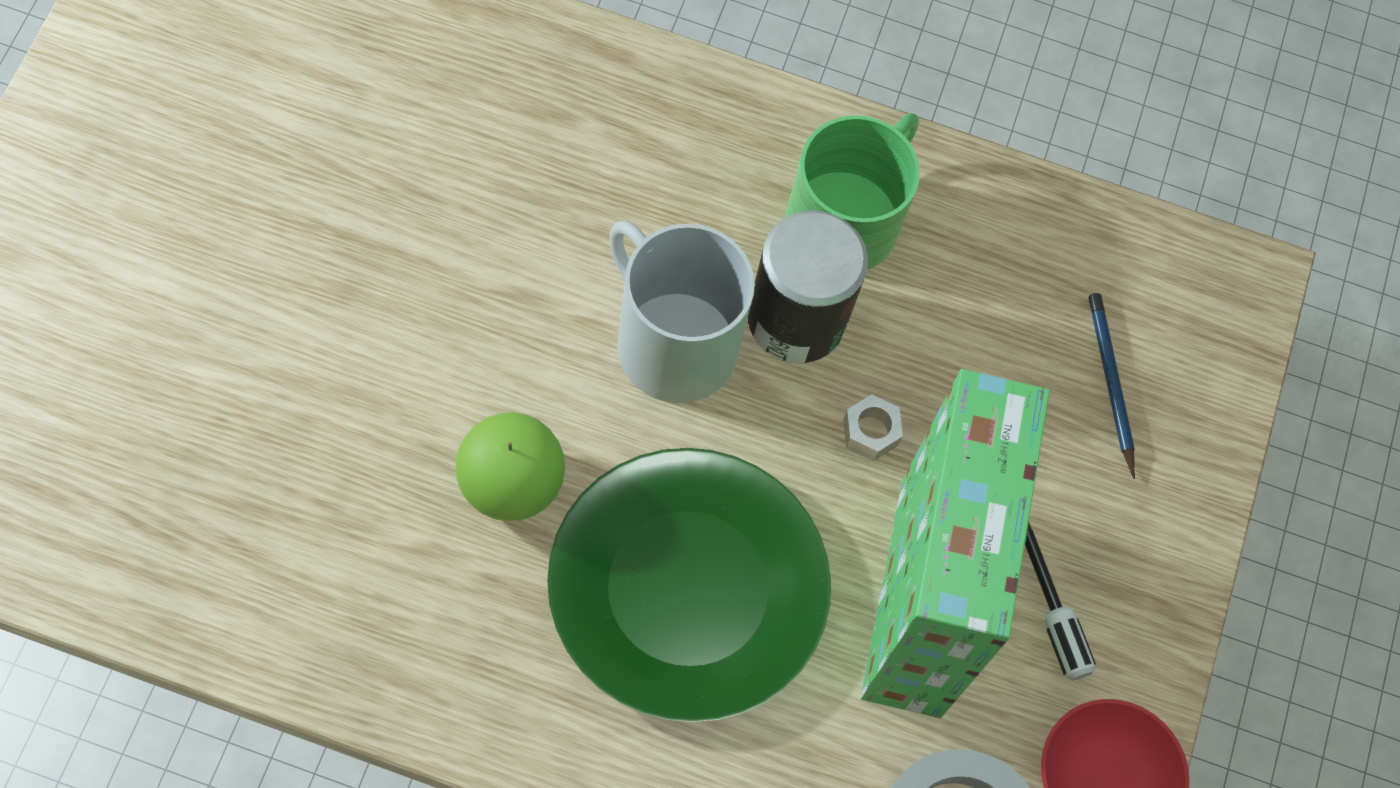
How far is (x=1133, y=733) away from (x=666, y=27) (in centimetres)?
135.0

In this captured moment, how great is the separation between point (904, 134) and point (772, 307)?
0.199m

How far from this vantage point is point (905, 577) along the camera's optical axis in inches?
50.69

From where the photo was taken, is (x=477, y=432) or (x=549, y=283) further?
(x=549, y=283)

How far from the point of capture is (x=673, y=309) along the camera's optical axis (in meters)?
1.481

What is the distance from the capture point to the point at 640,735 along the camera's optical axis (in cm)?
136.3

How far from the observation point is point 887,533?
1.433 meters

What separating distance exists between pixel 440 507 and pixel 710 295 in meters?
0.252

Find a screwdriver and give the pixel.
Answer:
(1061, 620)

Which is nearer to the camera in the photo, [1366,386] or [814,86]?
[814,86]

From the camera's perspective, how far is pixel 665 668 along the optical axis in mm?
1376

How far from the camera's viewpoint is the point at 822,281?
4.534 feet

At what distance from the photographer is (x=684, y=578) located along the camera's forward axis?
1404 millimetres

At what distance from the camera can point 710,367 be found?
1.407m

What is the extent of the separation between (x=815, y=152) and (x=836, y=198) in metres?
0.054

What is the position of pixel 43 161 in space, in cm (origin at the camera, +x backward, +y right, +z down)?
(-148.8, -48.9, -17.3)

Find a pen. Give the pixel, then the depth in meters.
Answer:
(1112,380), 1.483 meters

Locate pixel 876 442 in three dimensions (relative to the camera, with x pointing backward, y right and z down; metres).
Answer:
(-1.437, 0.127, 0.035)

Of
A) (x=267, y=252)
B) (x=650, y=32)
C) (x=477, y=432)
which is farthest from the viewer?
(x=650, y=32)
